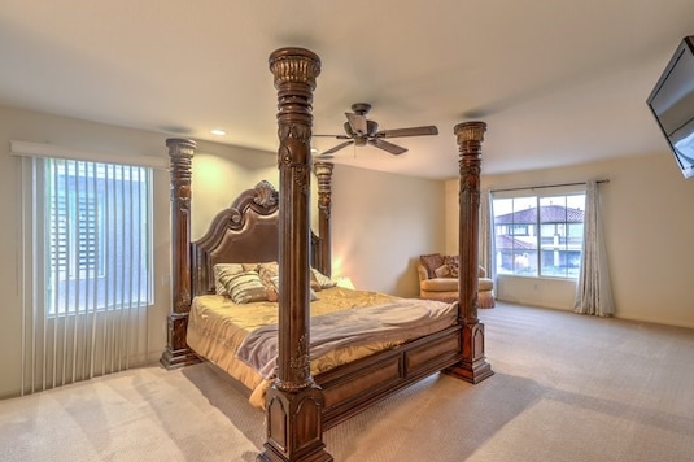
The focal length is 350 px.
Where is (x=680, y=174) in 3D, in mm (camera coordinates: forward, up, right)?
(4920, 757, 4507)

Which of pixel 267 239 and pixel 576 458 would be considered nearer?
pixel 576 458

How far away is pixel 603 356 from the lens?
379cm

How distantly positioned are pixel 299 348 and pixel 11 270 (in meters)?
2.66

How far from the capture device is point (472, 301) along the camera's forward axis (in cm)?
330

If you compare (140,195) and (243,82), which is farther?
(140,195)

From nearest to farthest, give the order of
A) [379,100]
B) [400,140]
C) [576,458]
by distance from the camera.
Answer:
[576,458], [379,100], [400,140]

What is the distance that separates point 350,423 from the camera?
8.01ft

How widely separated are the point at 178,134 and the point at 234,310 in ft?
6.44

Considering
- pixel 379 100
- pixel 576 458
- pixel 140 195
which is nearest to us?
pixel 576 458

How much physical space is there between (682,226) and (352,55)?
17.9 feet

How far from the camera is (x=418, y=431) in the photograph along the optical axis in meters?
2.34

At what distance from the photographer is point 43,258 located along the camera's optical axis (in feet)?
9.53

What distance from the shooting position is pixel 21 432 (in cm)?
222

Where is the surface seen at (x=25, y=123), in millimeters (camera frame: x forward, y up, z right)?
(2868, 892, -2695)

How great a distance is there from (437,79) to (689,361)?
386cm

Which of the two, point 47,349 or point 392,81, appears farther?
point 47,349

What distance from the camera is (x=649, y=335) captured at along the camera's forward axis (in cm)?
450

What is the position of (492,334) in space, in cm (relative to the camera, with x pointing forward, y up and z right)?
(460, -135, 189)

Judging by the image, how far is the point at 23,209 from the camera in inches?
111

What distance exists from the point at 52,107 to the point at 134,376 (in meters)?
2.43

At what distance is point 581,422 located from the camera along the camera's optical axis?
248cm

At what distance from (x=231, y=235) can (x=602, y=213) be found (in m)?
5.53
